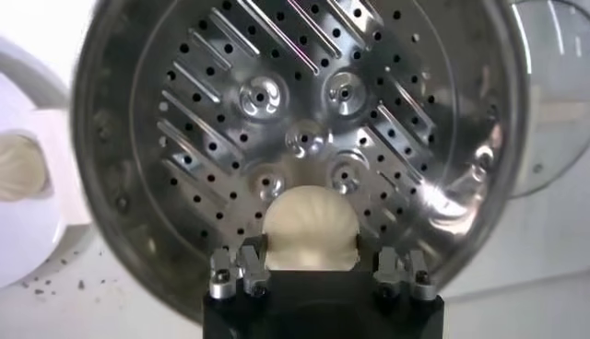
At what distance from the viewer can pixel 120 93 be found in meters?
0.198

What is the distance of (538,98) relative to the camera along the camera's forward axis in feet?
1.398

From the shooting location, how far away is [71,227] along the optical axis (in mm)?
386

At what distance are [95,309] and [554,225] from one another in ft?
2.373

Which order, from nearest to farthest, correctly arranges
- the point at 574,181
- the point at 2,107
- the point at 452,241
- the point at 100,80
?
the point at 100,80, the point at 452,241, the point at 2,107, the point at 574,181

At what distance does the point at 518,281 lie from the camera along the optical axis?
52.1 cm

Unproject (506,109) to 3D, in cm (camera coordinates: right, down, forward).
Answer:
(14.9, -4.4, 21.4)

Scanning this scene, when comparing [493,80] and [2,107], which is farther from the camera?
[2,107]

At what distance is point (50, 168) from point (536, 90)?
641 millimetres

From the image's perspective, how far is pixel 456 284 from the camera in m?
0.504

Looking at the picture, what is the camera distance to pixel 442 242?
0.810ft

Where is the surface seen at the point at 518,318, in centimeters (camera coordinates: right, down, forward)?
(34.7, 23.3, 47.2)

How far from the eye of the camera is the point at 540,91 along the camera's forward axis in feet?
1.391

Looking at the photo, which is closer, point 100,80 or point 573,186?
point 100,80

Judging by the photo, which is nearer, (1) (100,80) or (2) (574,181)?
(1) (100,80)

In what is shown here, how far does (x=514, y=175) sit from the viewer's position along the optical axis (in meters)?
0.222

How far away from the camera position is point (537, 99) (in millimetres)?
427

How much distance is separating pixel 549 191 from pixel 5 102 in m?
0.741

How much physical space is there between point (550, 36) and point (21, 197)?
2.332 ft

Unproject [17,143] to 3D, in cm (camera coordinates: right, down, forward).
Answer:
(-32.5, -3.2, 34.6)

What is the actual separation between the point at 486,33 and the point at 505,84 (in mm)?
37

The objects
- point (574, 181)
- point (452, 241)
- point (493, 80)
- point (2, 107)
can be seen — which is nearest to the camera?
point (493, 80)

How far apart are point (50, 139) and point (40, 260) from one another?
159mm
